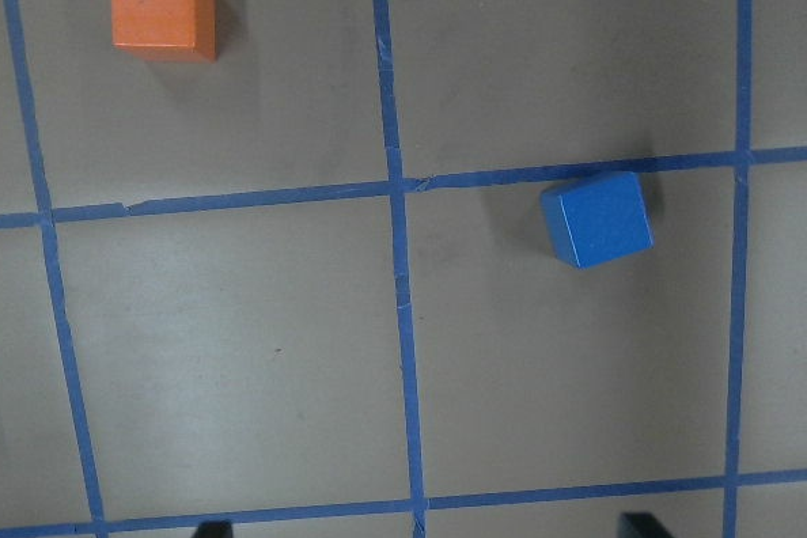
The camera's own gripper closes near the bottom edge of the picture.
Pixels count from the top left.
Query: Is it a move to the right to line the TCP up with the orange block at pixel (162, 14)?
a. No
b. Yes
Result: a.
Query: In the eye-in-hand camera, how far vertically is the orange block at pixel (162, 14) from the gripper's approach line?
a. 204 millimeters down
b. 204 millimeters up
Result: b.
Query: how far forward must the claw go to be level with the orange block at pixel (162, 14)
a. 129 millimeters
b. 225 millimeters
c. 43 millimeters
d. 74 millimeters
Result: b.
